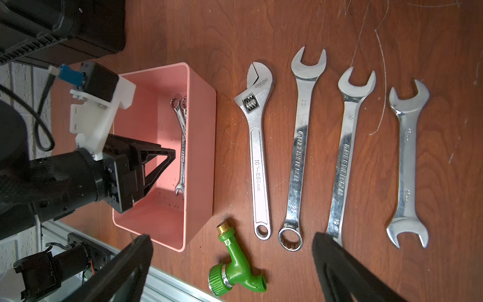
<question>gripper pushed 18 cm where it points... still short of the green plastic tap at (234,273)? Reply YES or NO.</question>
<answer>NO.</answer>
<question>The adjustable wrench at (250,100) — how far ahead of the fingertips along the approach axis? Use a full sentence.</question>
<answer>The fingertips would draw level with the adjustable wrench at (250,100) after a forward move of 19.1 cm.</answer>
<question>Would you need to slide right to line up with the adjustable wrench at (250,100)? Reply YES or NO.</question>
<answer>YES.</answer>
<question>how far is the green plastic tap off the gripper centerline, left or right? Use a full sentence.</question>
<answer>Lining my fingers up with the green plastic tap takes a sideways move of 0.3 cm to the left.</answer>
